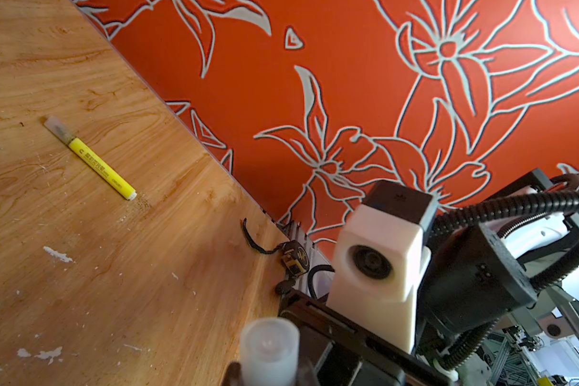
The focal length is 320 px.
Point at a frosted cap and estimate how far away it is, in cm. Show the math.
Position in the image: (270, 340)
Edge pixels: (240, 354), (298, 354)
Size in the image = 298 - 240 = 58 px
Physical size ~ 1.4 cm
Distance from the camera = focal length * physical size / size in the image = 320 * 1.4 / 58 = 7.7 cm
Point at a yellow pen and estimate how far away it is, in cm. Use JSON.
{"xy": [53, 123], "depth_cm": 39.6}
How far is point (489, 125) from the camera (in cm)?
62.7
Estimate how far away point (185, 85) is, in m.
0.701
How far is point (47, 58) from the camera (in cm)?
46.4
